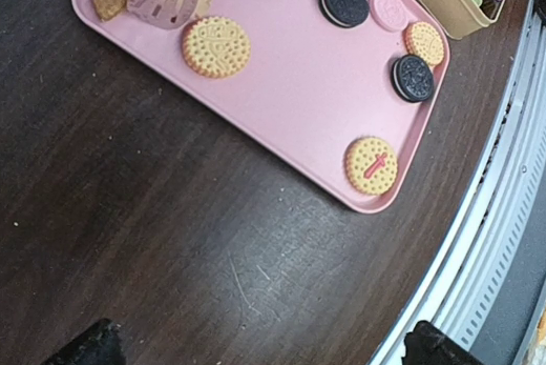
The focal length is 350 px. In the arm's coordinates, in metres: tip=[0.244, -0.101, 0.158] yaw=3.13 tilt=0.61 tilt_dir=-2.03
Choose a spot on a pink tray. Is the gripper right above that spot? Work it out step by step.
Pink tray: at (312, 90)
Spot straight below the gripper: (199, 262)
Offset right in the picture ≈ 0.085 m
Offset up in the picture ≈ 0.131 m
Picture right, in the arm's axes = (cos(yaw), sin(yaw)) = (cos(3.13), sin(3.13)) = (-1.000, 0.012)
Picture up, in the arm's axes = (-sin(yaw), cos(yaw)) = (-0.012, -1.000)
Move = offset right · picture right + offset up · picture up = 0.085 · (-1.000, 0.012) + 0.131 · (-0.012, -1.000) = (-0.087, -0.130) m
Target = tip + move = (0.244, -0.101) + (-0.087, -0.130) = (0.157, -0.231) m
Distance to move = √((-0.087)² + (-0.130)²) = 0.156 m
Lined up (within 0.02 m)? 0.156 ≥ 0.02, so no
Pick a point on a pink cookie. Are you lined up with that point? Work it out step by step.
Pink cookie: at (387, 8)
Spot straight below the gripper: (199, 262)
Offset right in the picture ≈ 0.169 m
Offset up in the picture ≈ 0.225 m
Picture right, in the arm's axes = (cos(yaw), sin(yaw)) = (cos(3.13), sin(3.13)) = (-1.000, 0.012)
Picture up, in the arm's axes = (-sin(yaw), cos(yaw)) = (-0.012, -1.000)
Move = offset right · picture right + offset up · picture up = 0.169 · (-1.000, 0.012) + 0.225 · (-0.012, -1.000) = (-0.172, -0.223) m
Target = tip + move = (0.244, -0.101) + (-0.172, -0.223) = (0.072, -0.324) m
Distance to move = √((-0.172)² + (-0.223)²) = 0.282 m
Lined up (within 0.02 m)? 0.282 ≥ 0.02, so no
